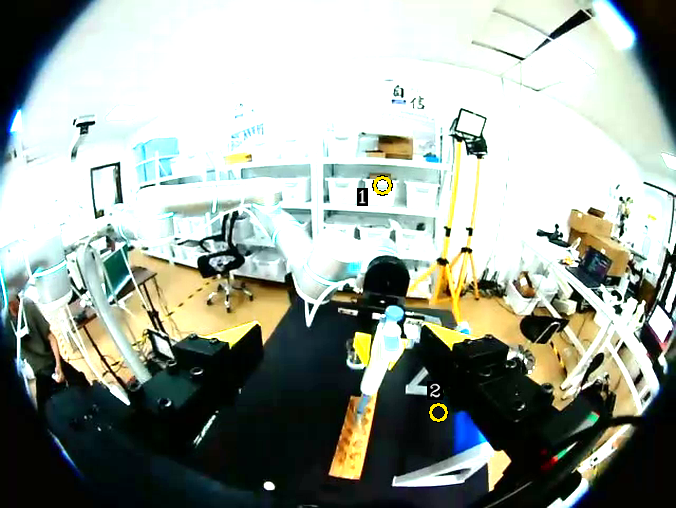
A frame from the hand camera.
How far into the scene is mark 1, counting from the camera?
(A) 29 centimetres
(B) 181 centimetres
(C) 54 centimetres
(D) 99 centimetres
B
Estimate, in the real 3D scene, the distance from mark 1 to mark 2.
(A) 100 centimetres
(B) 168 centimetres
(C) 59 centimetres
B
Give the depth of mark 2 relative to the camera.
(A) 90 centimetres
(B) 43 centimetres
B
